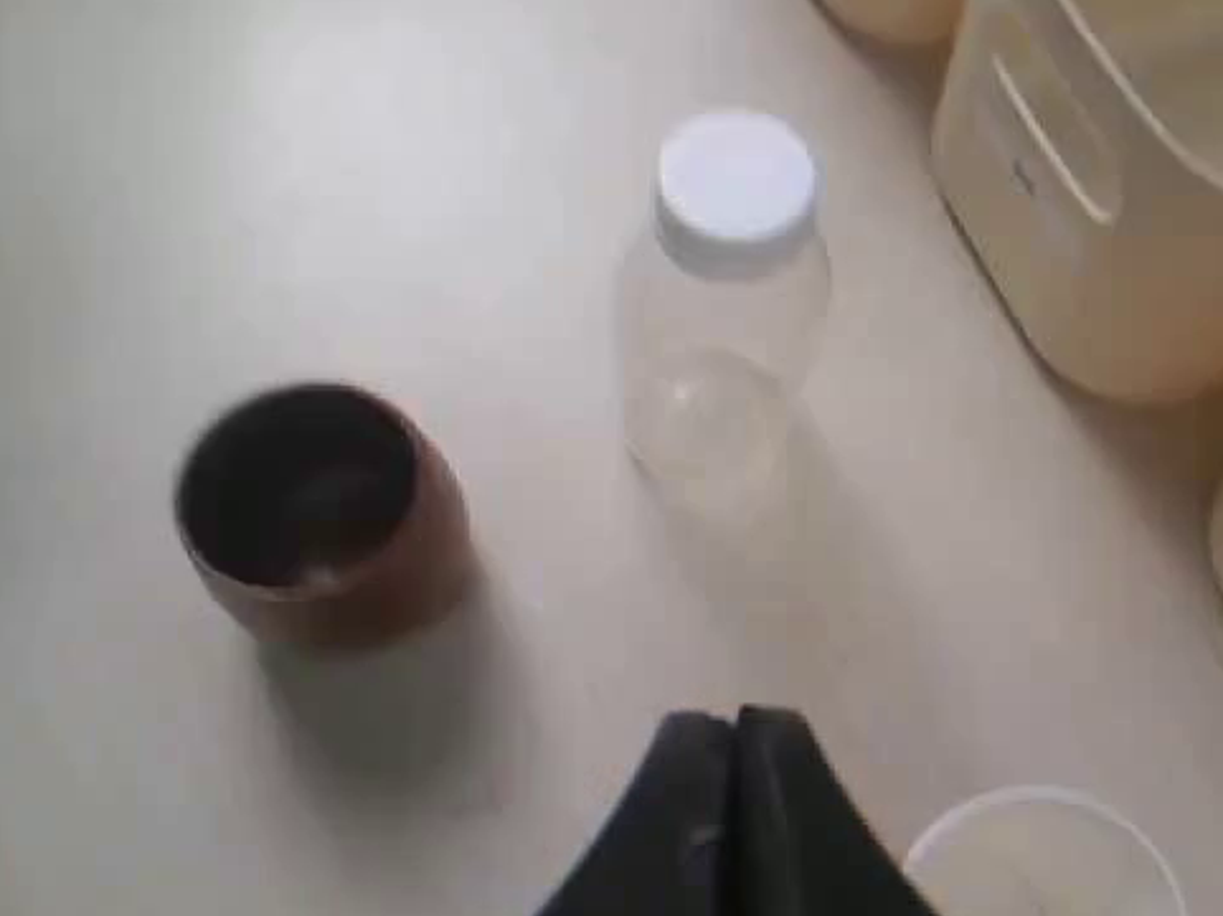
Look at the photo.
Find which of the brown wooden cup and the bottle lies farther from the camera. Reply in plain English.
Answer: Between the brown wooden cup and the bottle, the one lying at greater depth is the brown wooden cup.
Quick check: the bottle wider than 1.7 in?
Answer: Yep.
